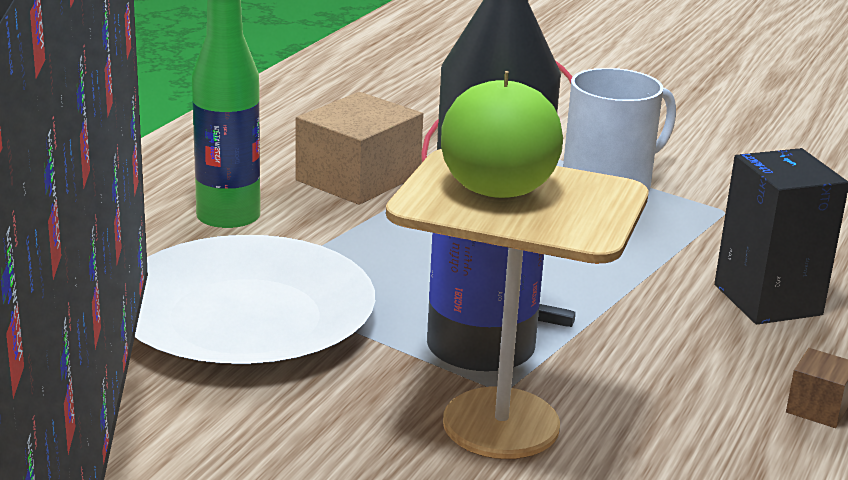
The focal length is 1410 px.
Tell me by how much the mug @ (616,123) is farther from the camera than the cube @ (819,388). Report lengths in feet.
1.0 feet

Can you tell how far the plate @ (251,299) is from the camera (feet)?
3.9 feet

Point (718,211) or point (651,56): which one is farther away from the camera?
point (651,56)

